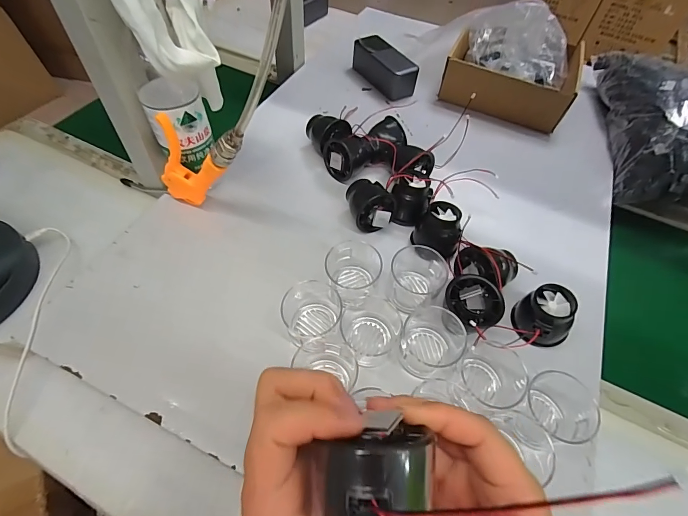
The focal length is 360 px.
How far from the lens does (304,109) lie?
2.002 ft

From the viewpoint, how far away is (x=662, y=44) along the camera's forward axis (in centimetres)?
173.0

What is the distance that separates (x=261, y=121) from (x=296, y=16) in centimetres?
20.2

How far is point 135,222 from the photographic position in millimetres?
461

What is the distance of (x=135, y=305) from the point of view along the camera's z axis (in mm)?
409

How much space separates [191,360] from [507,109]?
612 mm

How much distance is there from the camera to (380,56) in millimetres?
631

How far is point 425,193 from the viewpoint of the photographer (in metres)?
0.457

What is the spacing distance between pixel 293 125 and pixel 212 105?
0.543 ft

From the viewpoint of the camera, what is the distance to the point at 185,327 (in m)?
0.405

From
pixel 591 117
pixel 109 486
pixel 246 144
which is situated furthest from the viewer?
pixel 591 117

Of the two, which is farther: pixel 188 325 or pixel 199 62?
pixel 188 325

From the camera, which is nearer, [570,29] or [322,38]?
[322,38]

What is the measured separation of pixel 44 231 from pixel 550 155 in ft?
2.408

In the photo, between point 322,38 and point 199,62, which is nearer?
point 199,62

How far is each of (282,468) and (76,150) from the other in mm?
638

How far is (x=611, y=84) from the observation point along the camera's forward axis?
0.614 meters

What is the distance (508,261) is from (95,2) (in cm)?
48.1

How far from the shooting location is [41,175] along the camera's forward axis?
1.751ft

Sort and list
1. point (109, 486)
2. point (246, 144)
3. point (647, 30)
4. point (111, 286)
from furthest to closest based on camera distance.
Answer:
1. point (647, 30)
2. point (246, 144)
3. point (111, 286)
4. point (109, 486)

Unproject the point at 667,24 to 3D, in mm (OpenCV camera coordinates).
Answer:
(1507, -1088, 1694)

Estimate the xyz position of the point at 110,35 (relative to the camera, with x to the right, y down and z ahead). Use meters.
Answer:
(-0.228, -0.218, 0.356)

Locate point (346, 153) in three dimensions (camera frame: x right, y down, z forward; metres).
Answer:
(0.004, -0.139, 0.483)
